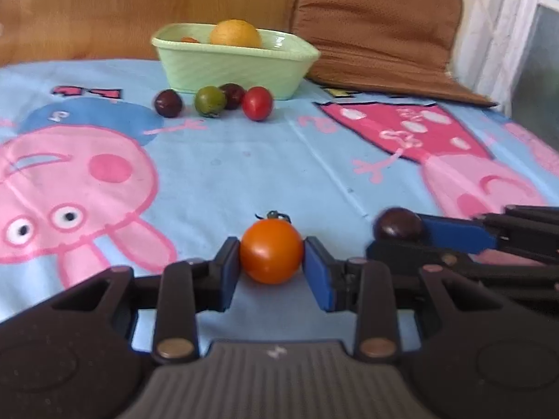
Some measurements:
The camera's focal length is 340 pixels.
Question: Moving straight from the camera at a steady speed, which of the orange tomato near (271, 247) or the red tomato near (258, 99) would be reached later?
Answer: the red tomato

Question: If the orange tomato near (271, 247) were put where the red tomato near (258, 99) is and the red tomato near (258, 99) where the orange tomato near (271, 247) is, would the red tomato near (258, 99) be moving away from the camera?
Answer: no

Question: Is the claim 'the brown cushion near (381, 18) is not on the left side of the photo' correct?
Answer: yes

